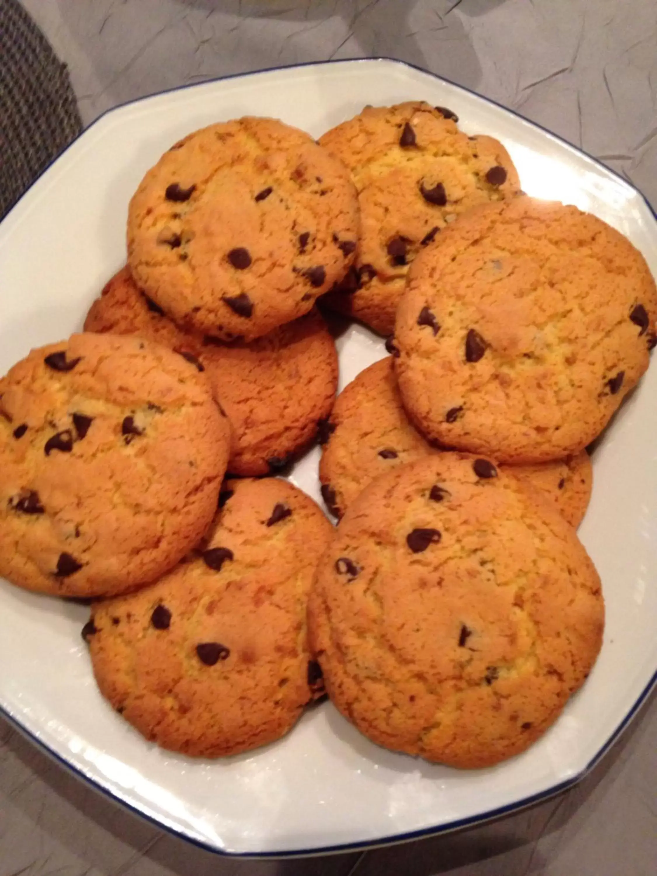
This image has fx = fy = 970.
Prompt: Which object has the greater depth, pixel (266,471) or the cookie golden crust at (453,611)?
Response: pixel (266,471)

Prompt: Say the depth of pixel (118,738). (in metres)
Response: 0.275 m

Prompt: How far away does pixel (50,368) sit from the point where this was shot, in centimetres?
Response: 26.8 cm

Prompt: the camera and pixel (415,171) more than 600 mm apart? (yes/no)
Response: no

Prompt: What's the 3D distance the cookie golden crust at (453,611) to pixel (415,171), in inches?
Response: 5.3 in

